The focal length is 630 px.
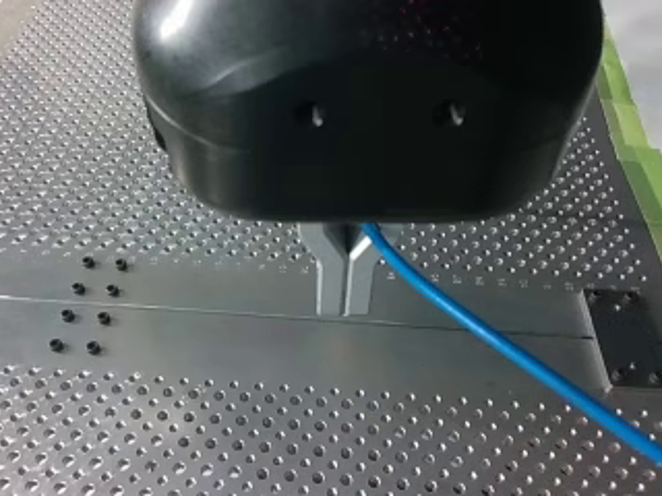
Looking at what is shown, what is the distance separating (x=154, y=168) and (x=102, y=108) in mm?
128

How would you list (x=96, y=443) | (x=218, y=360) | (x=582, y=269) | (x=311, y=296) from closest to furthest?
1. (x=96, y=443)
2. (x=218, y=360)
3. (x=311, y=296)
4. (x=582, y=269)

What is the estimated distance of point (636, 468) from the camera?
0.469 m

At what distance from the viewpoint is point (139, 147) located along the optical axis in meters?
0.680

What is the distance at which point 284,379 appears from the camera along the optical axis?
49.8cm

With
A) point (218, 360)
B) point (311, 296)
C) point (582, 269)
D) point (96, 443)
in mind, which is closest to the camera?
point (96, 443)

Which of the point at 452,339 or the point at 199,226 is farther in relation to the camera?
the point at 199,226

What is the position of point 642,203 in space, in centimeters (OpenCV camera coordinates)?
(31.7, -4.5, 66.4)

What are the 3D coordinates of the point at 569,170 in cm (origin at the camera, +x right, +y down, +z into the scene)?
(25.6, -8.3, 69.4)

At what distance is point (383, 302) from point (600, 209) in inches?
10.27

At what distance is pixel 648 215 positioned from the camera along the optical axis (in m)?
0.652

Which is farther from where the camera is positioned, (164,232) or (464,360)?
(164,232)

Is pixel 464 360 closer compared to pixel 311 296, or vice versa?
pixel 464 360

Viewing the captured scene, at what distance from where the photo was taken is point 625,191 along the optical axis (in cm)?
67.4

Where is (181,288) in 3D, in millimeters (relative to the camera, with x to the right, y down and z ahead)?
(-133, 36, 552)

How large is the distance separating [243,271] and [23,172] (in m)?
0.268

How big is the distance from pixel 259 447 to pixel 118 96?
0.475m

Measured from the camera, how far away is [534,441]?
1.571 ft

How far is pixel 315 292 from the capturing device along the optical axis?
0.560 metres

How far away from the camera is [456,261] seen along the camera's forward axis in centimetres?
59.4

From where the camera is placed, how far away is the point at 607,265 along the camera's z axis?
0.603 m

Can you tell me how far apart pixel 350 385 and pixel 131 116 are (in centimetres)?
41.7

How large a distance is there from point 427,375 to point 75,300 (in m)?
0.306
